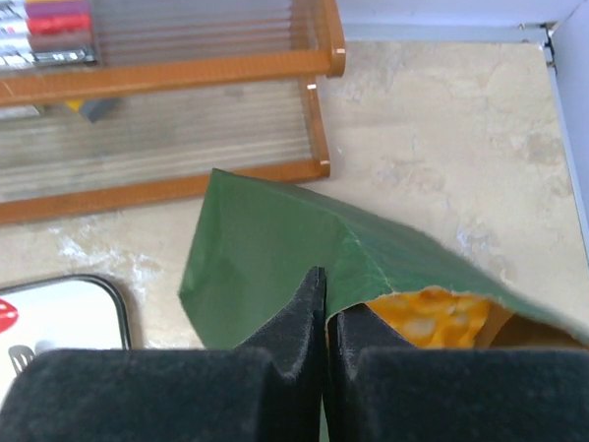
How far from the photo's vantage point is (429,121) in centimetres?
50.1

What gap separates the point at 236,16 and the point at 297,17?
3.18 inches

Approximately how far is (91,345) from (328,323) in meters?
0.40

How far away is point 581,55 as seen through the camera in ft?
1.70

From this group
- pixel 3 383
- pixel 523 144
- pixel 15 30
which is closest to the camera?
pixel 15 30

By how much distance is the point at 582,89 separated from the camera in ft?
1.70

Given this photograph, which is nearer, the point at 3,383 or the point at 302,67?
the point at 302,67

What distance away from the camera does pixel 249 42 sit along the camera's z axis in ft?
1.61

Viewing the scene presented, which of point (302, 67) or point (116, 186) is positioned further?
point (116, 186)

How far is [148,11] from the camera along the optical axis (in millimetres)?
444

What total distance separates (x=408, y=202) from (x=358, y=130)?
10.2 centimetres

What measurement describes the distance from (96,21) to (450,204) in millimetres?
381

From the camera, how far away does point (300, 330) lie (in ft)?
0.29

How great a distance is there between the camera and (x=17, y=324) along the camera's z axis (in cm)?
42.2

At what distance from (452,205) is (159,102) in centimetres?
34.9

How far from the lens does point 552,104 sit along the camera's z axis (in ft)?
1.70

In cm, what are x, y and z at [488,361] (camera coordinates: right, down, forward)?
(1.5, 1.1, 3.2)

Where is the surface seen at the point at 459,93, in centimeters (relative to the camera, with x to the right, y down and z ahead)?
(20.5, -15.9, 51.3)

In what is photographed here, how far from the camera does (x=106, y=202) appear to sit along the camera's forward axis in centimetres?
43.1

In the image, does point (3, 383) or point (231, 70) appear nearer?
point (231, 70)

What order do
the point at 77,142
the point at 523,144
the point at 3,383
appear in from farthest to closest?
the point at 523,144
the point at 77,142
the point at 3,383

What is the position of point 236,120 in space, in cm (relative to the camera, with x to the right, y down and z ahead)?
(-6.4, -11.2, 48.5)

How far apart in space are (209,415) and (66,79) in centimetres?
34.1
